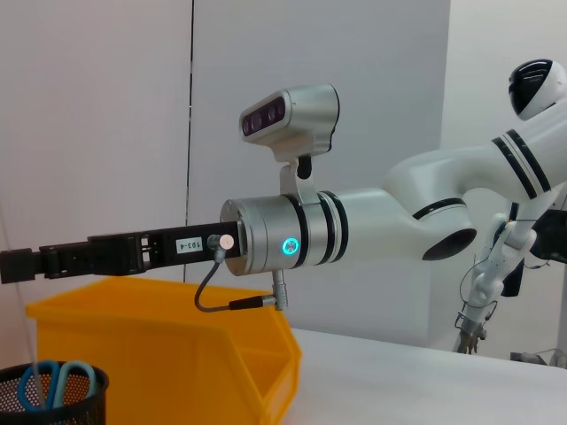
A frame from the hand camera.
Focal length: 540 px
Question: Find the depth of the spot at pixel (543, 282).
Answer: In this image, the depth of the spot at pixel (543, 282) is roughly 89.3 inches.

Question: Compute the depth difference, the spot at pixel (528, 339) minus the pen holder near (87, 409).
Answer: The depth of the spot at pixel (528, 339) exceeds that of the pen holder near (87, 409) by 77.7 inches.

Question: Let me know the depth of the spot at pixel (451, 330).
Answer: The spot at pixel (451, 330) appears at a camera distance of 91.0 inches.

